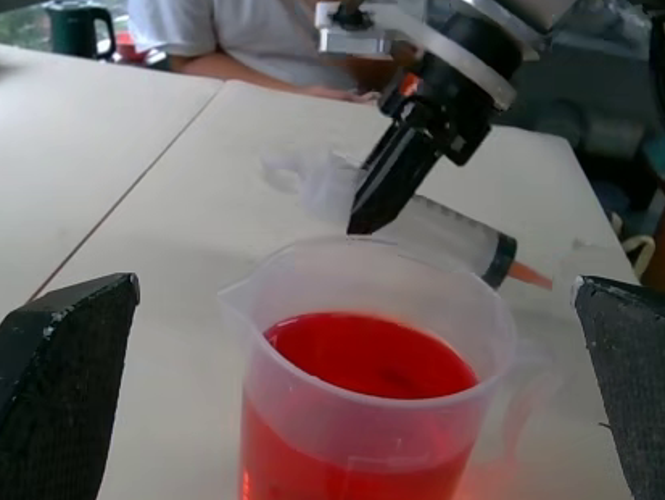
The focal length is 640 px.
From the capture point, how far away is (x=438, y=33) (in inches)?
12.68

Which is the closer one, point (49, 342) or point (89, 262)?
point (49, 342)

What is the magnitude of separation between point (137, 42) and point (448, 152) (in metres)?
0.778

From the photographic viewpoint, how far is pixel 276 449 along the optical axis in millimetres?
206

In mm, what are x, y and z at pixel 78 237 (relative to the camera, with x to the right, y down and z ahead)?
(-167, -8, 407)

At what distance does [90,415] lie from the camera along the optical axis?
7.8 centimetres

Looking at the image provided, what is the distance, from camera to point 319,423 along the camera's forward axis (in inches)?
7.63

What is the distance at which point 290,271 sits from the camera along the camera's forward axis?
246 mm

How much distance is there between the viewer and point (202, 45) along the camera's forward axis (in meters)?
0.969

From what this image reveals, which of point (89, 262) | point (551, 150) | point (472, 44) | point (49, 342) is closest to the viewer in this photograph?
point (49, 342)

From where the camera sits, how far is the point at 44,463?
0.214 ft

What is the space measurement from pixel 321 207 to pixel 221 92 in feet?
1.295

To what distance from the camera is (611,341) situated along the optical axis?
93 millimetres

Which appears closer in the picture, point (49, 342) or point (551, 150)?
point (49, 342)

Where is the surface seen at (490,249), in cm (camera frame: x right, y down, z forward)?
(8.7, 0.0, 35.8)

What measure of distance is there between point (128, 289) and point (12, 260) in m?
0.323

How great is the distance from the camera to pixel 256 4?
93.0 cm

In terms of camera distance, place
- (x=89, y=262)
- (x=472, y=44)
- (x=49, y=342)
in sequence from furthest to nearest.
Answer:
1. (x=89, y=262)
2. (x=472, y=44)
3. (x=49, y=342)

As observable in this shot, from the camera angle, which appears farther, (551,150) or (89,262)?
(551,150)

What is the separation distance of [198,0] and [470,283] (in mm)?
820

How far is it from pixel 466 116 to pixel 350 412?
18.8cm

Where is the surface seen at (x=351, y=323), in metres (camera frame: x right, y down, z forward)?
(0.007, 0.029, 0.254)

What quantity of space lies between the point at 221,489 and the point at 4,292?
18.1 centimetres
